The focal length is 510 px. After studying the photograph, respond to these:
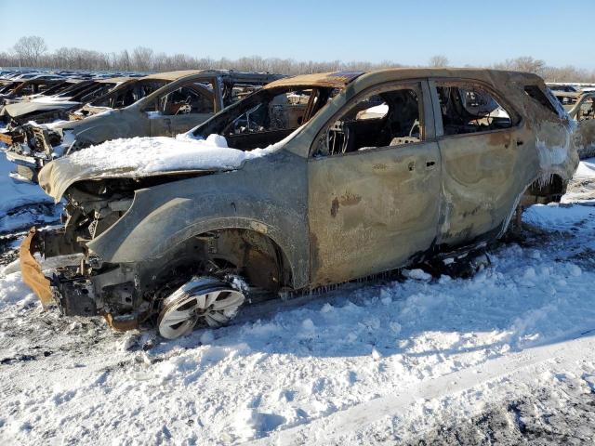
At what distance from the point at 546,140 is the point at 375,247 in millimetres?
2293

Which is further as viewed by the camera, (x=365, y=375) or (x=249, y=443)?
(x=365, y=375)

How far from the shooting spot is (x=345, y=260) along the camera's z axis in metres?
3.86

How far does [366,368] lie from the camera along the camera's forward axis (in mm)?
3240

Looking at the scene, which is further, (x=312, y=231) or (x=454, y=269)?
(x=454, y=269)

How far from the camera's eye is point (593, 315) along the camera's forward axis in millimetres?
3834

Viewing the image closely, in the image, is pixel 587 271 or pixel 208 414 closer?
pixel 208 414

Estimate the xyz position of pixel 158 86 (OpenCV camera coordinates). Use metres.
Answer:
(-2.52, -2.47, 9.18)

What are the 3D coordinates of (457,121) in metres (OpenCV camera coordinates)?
(1.87, -1.18, 5.88)

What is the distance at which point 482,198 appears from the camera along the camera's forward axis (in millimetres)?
4488

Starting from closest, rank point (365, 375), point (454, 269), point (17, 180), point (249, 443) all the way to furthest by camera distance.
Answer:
1. point (249, 443)
2. point (365, 375)
3. point (454, 269)
4. point (17, 180)

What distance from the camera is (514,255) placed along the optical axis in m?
5.11

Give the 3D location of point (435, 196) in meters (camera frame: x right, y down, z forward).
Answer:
(1.13, -0.22, 4.15)

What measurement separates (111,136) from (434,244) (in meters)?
5.44

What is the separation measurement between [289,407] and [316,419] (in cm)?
18

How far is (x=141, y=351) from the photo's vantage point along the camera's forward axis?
345 cm

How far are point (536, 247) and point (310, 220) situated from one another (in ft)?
9.73

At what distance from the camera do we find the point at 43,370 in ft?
10.7

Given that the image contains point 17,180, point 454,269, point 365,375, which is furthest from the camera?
point 17,180

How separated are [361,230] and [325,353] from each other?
976mm

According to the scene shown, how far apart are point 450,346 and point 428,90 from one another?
2054mm

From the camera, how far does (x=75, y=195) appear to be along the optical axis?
3.56 meters

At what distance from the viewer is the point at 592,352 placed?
3.36 m
